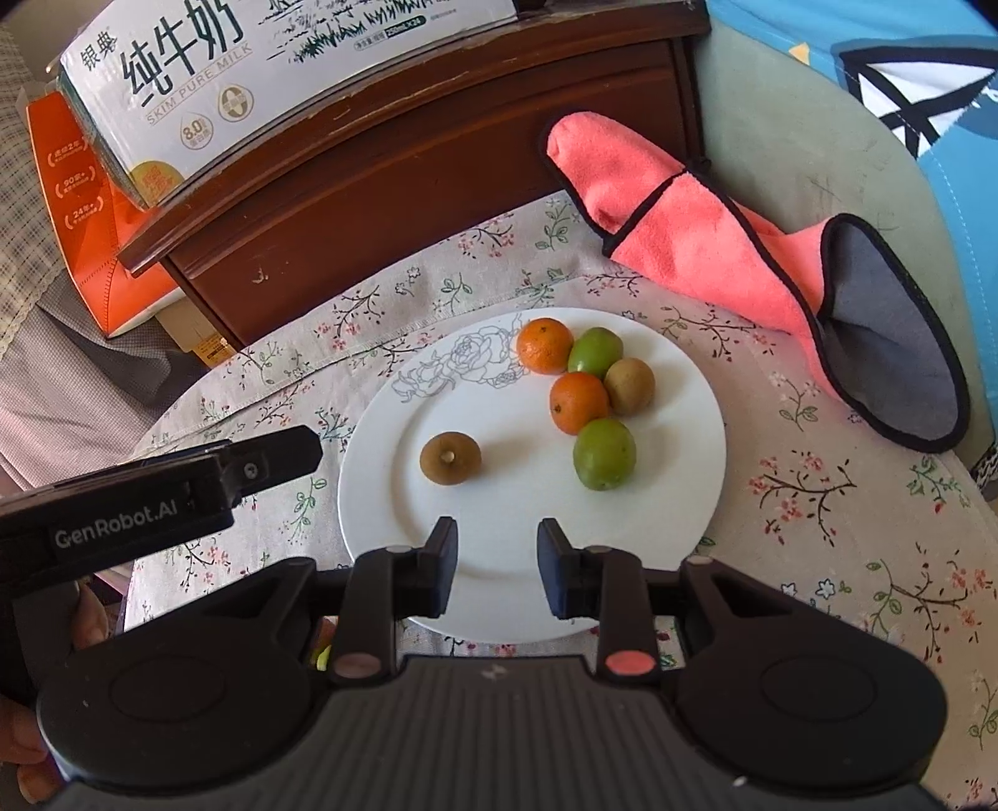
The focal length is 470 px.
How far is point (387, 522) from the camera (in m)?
0.234
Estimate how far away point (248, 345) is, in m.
0.383
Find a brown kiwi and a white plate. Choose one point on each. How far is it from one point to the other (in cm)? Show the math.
Brown kiwi: pixel (630, 387), depth ≈ 22.0 cm
White plate: pixel (387, 518), depth ≈ 23.5 cm
Gap across the image ≈ 14.0 cm
Depth gap = 23.5 - 22.0 = 1.5 cm
Straight-line distance = √(gap across the image² + depth gap²) = √(14.0² + 1.5²) = 14.1 cm
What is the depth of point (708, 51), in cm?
23.8
